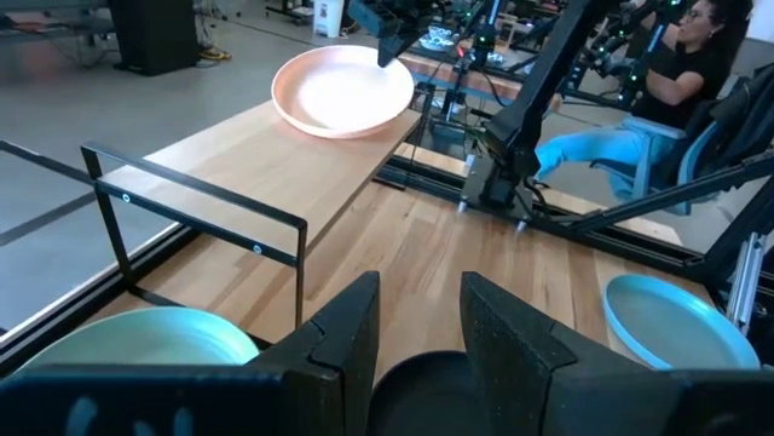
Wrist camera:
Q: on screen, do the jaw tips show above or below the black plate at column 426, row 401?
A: above
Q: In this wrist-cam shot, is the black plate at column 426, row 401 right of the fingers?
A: yes
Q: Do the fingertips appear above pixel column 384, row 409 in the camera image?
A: yes
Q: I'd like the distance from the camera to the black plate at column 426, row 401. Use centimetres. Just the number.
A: 37.8
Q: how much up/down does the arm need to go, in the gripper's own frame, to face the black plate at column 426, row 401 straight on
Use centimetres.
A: 23.8 down
